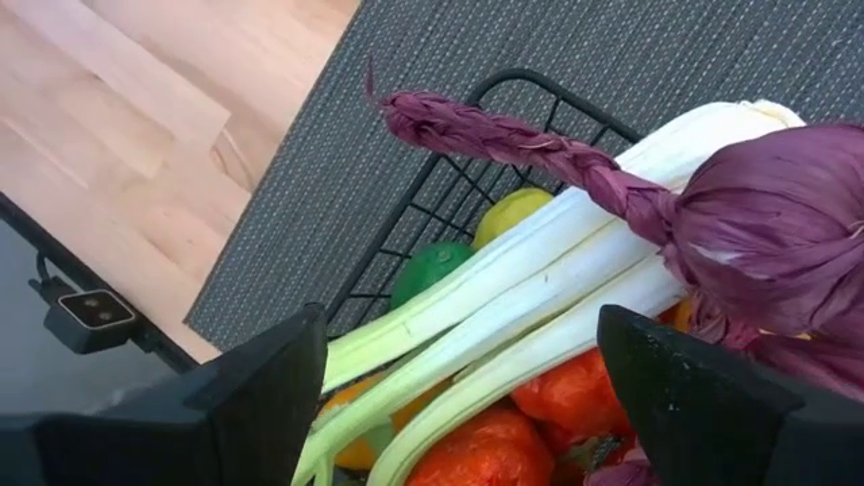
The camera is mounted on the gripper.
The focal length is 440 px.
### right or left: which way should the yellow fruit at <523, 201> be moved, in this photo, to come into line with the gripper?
left

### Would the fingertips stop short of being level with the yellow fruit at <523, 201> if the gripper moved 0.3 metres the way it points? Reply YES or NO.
NO.

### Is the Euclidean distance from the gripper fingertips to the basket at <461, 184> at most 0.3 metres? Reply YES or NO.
YES.

